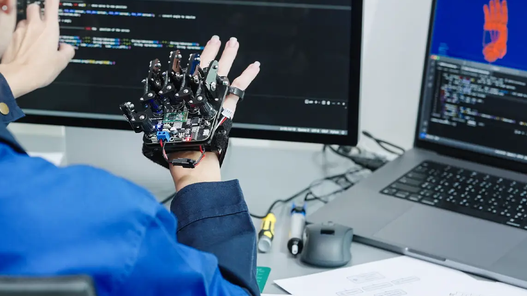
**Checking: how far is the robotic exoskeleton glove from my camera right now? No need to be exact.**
I'd say 1.8m.

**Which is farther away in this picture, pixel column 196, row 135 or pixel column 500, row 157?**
That would be pixel column 500, row 157.

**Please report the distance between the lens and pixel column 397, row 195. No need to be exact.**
I'd estimate 2.1m.

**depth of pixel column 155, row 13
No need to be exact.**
I'd estimate 2.1m.

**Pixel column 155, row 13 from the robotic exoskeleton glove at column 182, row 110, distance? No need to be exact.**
My estimate is 0.3m.

